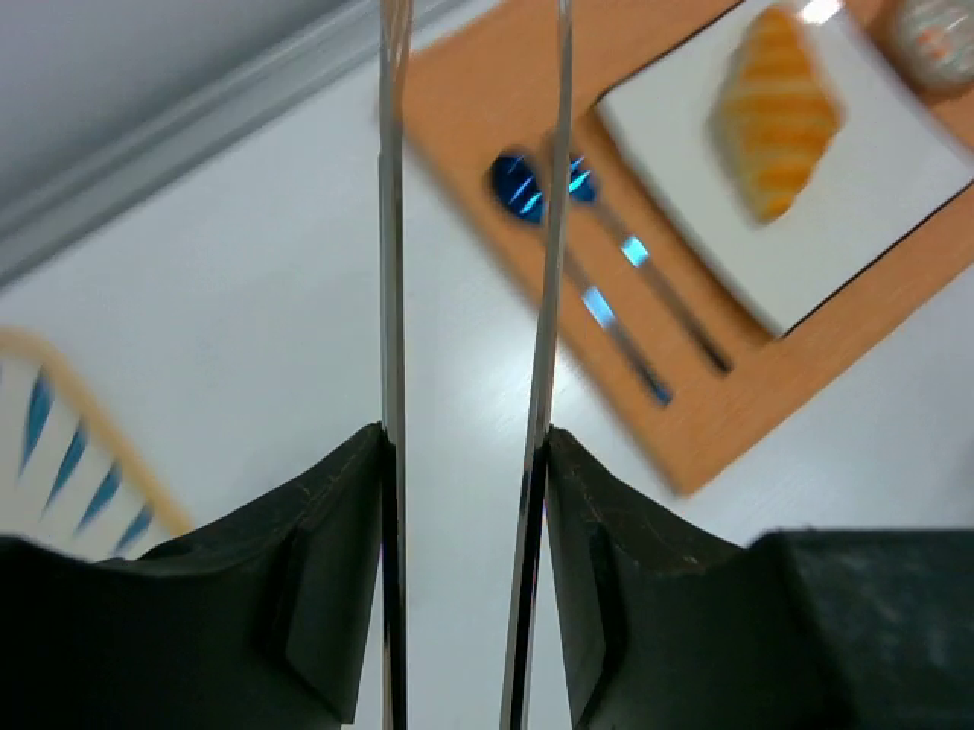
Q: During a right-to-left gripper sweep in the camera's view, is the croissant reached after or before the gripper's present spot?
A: Before
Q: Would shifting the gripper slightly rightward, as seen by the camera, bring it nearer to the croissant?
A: Yes
